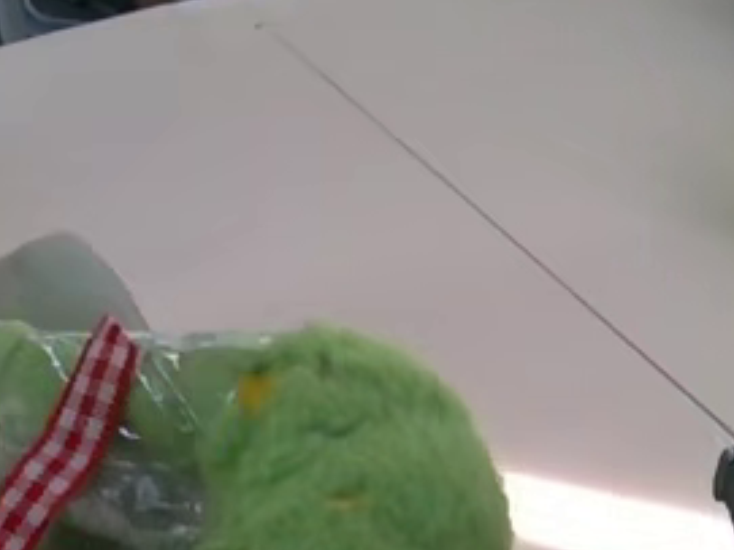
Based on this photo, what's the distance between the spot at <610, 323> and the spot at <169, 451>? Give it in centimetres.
Just about 29.5 centimetres.
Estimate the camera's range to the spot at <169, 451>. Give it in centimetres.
12.8 centimetres or so.
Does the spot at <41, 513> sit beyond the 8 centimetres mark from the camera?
Yes.
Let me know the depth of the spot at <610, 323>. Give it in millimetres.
I'd say 400 millimetres.
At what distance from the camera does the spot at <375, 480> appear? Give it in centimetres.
Its depth is about 11.9 centimetres.
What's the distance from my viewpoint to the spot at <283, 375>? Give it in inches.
Roughly 5.1 inches.
